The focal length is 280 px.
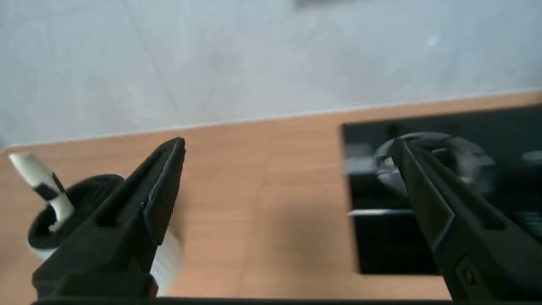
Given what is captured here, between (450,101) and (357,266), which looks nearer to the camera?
(357,266)

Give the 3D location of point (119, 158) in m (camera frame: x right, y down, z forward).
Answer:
(-0.470, 0.024, 0.858)

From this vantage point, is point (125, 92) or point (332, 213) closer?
point (332, 213)

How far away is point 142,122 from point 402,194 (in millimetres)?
775

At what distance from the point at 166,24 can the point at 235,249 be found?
1.840ft

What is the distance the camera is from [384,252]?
44.4cm

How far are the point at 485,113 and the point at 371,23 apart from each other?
0.35 metres

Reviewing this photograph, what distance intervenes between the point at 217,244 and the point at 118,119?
601 mm

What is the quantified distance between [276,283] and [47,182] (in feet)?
1.19

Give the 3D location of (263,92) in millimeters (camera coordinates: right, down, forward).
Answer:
(-19, -164, 777)

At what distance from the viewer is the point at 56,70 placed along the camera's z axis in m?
0.79

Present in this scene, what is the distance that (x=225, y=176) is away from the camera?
67.7 centimetres

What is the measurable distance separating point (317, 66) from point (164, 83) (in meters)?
0.43

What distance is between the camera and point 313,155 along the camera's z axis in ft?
2.19

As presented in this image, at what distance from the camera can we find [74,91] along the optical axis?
0.83 metres

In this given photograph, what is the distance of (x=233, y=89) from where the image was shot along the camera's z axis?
778 millimetres

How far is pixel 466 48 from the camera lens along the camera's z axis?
2.162 ft

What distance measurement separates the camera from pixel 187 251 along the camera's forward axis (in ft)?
1.71

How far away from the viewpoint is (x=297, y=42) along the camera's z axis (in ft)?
2.23

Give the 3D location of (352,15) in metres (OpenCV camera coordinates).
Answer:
(0.189, -0.311, 0.632)
